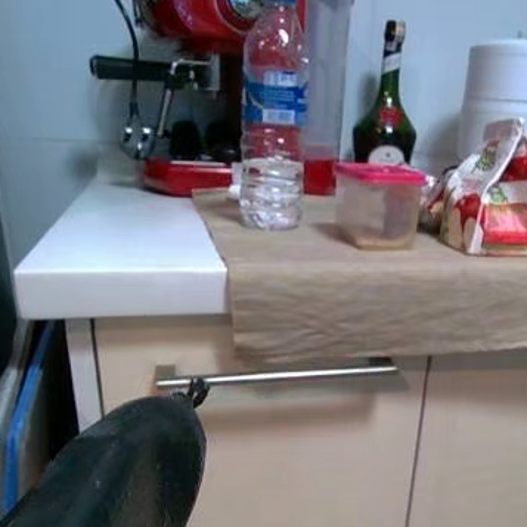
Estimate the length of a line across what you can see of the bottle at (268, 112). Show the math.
Actual size ≈ 5.7 cm
Endpoints: (242, 112), (304, 114)
Size in the image = √((304 - 242)² + (114 - 112)²) = 62 px
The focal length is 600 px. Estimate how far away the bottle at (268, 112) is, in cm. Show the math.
Distance = focal length · actual size / size in the image = 600 · 5.7 / 62 = 55.2 cm
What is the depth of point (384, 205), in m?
0.514
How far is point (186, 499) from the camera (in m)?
0.095
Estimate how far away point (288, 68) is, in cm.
53.3
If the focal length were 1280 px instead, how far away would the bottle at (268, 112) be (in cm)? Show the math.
Distance = focal length · actual size / size in the image = 1280 · 5.7 / 62 = 117.7 cm
